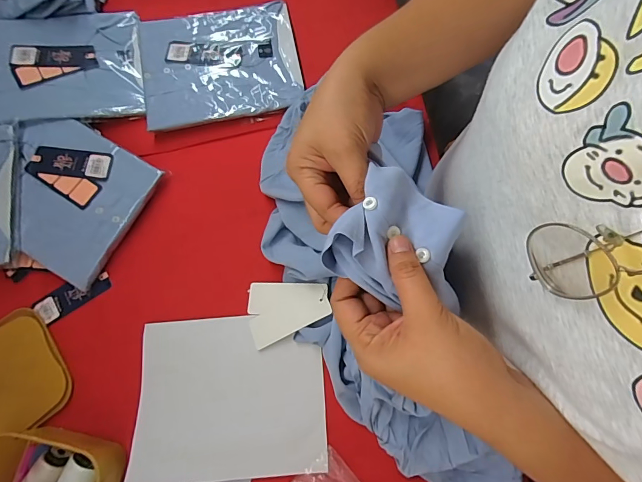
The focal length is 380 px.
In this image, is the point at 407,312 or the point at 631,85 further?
the point at 407,312

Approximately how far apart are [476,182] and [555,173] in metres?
0.08

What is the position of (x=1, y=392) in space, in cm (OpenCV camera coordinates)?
(-44.0, 20.8, 56.7)

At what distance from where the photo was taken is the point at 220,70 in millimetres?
628

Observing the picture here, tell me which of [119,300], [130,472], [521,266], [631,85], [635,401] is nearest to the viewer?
[631,85]

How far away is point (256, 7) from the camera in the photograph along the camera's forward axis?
655 mm

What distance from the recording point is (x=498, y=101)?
0.24 meters

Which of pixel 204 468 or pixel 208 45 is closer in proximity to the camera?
pixel 204 468

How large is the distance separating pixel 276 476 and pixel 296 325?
7.40 inches

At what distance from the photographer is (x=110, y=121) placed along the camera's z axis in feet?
2.11

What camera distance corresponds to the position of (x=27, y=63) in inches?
25.04

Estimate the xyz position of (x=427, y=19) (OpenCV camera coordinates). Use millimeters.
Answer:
(88, -183, 299)

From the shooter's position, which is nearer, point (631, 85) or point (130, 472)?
point (631, 85)

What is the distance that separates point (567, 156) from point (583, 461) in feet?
0.59

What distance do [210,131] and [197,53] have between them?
0.14 m

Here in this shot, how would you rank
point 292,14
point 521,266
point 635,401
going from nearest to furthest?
point 635,401 < point 521,266 < point 292,14

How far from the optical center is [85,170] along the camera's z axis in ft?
1.98

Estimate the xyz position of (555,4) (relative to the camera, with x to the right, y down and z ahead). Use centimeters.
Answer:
(13.5, -13.6, 20.3)

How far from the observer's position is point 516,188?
23.5 centimetres

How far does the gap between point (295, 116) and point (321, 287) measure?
0.27m

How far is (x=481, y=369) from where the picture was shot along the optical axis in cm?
22.1

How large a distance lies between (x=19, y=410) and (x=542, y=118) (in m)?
0.71

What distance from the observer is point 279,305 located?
0.55 meters
